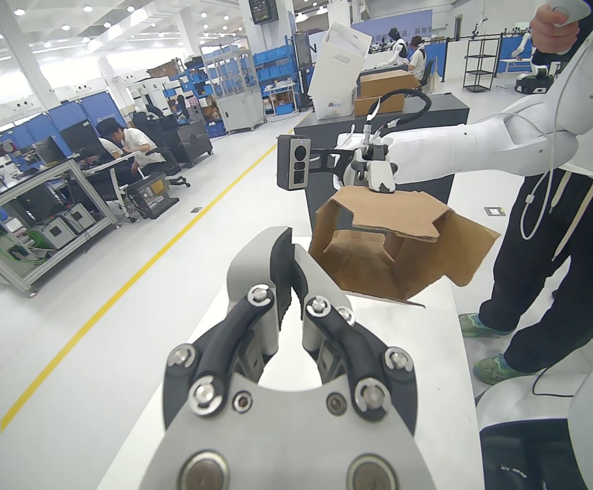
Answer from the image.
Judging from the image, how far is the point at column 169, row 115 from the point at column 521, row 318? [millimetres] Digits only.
5008
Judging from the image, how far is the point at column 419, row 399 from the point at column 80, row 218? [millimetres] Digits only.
3309
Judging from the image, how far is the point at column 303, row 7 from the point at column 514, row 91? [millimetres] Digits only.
5476
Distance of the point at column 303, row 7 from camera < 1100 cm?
yes
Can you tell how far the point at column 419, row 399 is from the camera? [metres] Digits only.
0.36
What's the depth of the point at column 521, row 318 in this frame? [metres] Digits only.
1.02
